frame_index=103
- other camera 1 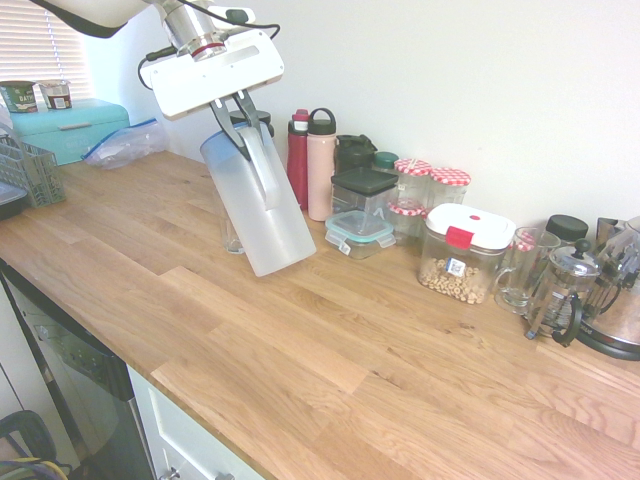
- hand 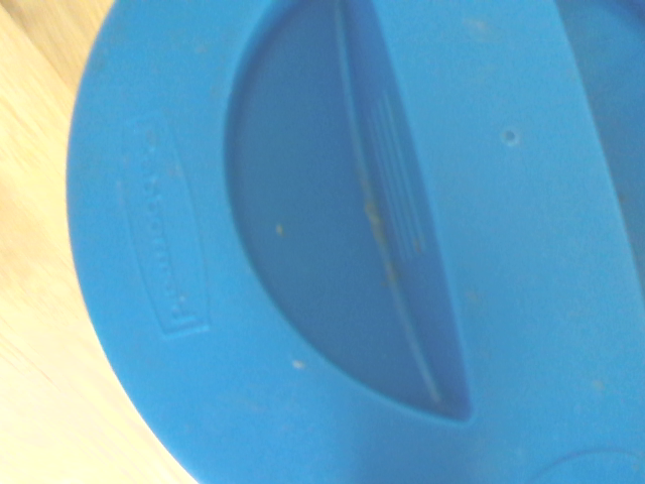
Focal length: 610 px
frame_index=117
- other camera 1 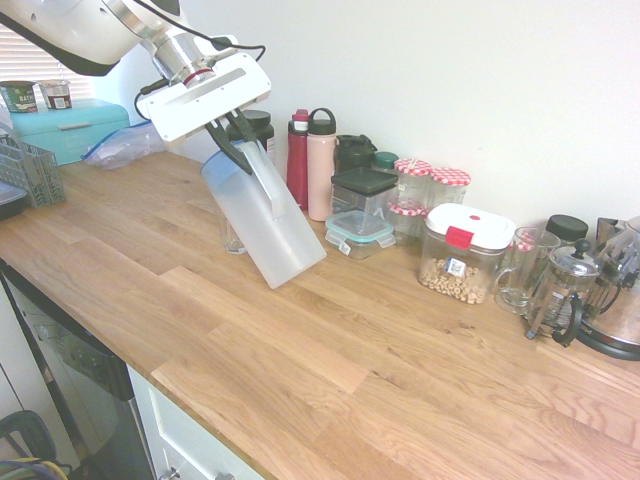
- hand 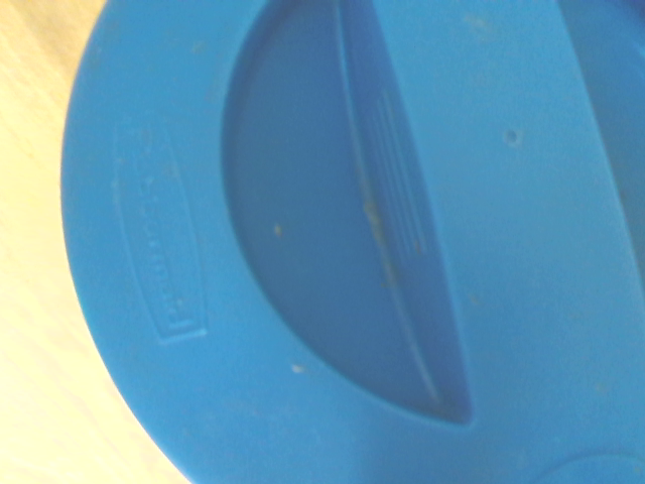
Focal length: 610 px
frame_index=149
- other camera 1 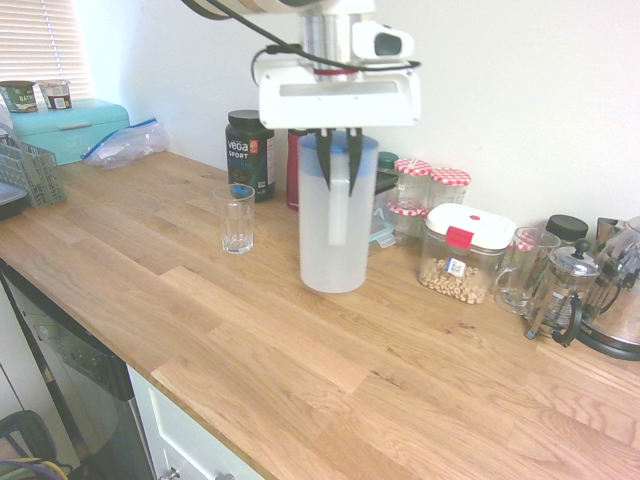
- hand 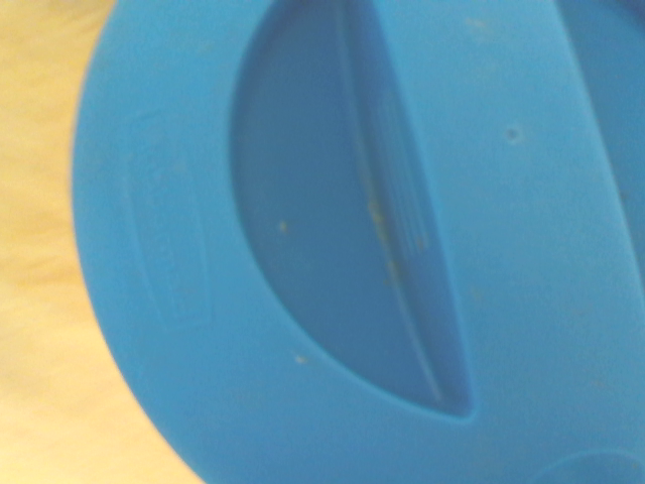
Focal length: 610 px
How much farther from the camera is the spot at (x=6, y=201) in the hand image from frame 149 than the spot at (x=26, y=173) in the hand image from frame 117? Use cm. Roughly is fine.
6
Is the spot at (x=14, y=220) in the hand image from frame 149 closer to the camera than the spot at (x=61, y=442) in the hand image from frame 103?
Yes.
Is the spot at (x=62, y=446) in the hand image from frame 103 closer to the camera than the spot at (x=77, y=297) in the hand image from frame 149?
No.
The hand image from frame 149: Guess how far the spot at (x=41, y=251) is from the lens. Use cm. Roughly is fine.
37
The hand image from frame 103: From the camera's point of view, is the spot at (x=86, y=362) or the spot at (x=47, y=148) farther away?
spot at (x=86, y=362)
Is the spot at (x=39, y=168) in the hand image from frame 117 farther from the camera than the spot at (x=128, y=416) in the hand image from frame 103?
No.
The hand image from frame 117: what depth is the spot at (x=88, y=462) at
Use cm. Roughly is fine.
45
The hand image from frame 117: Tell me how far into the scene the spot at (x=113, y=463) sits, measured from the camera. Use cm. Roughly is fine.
46
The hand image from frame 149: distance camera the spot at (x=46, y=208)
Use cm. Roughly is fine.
38
